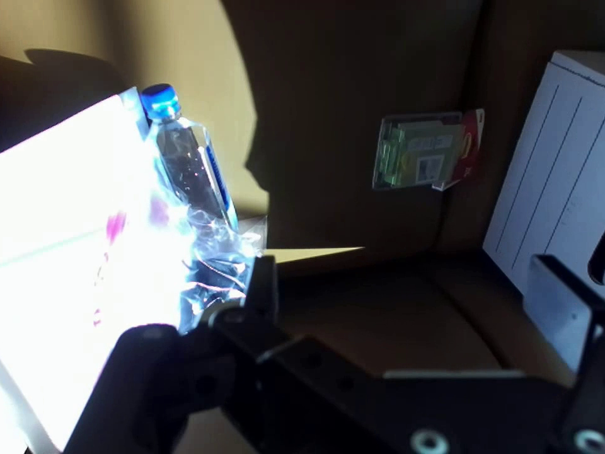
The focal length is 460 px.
Looking at the picture, what's the actual width of the blue cap at x=159, y=98?
It's about 3.0 centimeters across.
From where this photo was taken, how far away is the bottle at x=176, y=134?
I'd estimate 42.4 centimeters.
